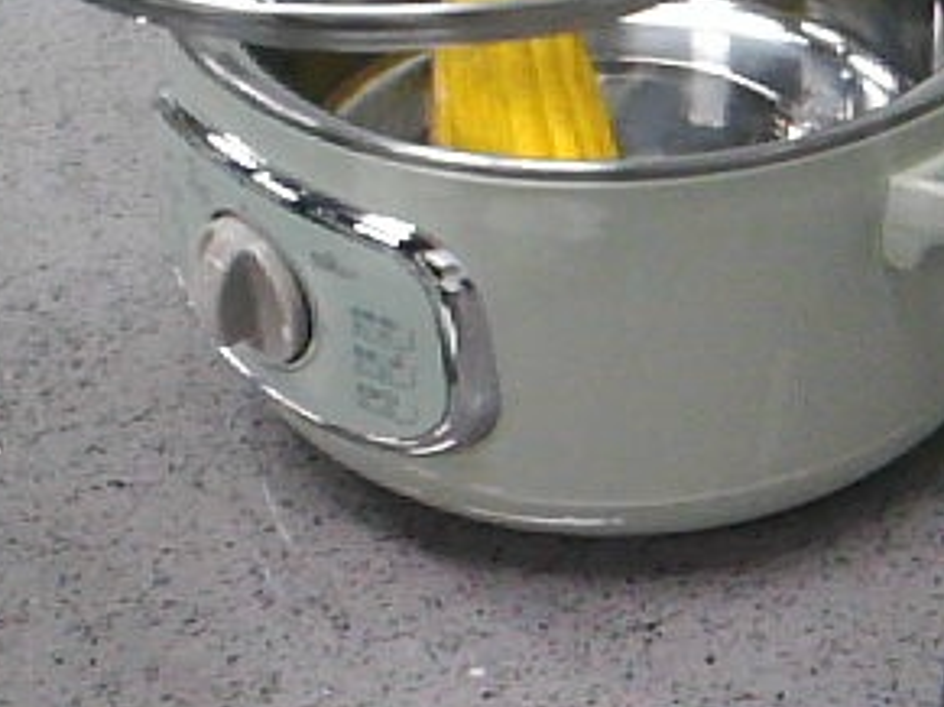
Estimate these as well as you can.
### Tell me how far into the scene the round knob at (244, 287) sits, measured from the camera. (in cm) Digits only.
38.4

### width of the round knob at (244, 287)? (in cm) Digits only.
3.7

